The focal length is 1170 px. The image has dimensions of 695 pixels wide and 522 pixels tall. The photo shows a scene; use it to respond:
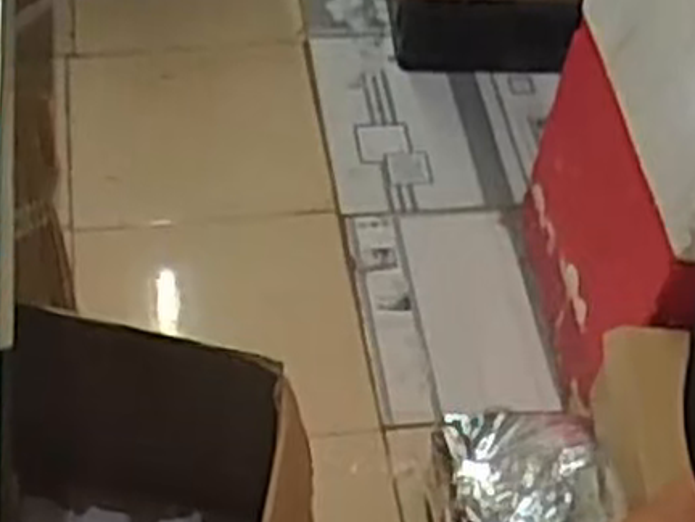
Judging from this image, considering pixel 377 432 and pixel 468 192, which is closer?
pixel 377 432

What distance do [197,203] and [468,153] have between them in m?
0.462

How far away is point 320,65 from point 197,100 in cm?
25.1

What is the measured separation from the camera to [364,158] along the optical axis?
6.409 ft

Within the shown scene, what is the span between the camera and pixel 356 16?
7.216 feet

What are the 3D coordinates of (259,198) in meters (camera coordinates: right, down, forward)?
(-0.141, -0.098, 1.889)

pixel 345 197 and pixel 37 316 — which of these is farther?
pixel 345 197

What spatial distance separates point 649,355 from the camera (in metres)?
1.295

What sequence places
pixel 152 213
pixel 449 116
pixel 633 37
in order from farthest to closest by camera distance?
1. pixel 449 116
2. pixel 152 213
3. pixel 633 37

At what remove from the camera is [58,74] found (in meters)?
2.081

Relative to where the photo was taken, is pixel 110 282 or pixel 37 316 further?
pixel 110 282

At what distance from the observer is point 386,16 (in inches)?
85.84

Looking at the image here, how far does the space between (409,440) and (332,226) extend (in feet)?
1.458

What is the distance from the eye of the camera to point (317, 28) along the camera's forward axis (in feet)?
7.161

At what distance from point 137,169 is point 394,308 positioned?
0.484 m

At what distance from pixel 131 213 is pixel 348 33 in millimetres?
586

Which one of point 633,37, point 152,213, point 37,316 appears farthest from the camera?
point 152,213

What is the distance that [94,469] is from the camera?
1.394 meters

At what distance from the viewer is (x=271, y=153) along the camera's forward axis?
6.397 feet

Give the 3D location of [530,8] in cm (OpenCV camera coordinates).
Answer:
(29.6, -40.8, 197.4)

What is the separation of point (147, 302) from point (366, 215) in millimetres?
377

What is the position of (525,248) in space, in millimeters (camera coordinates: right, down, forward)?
(276, -17, 1856)

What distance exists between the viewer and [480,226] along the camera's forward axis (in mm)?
1866
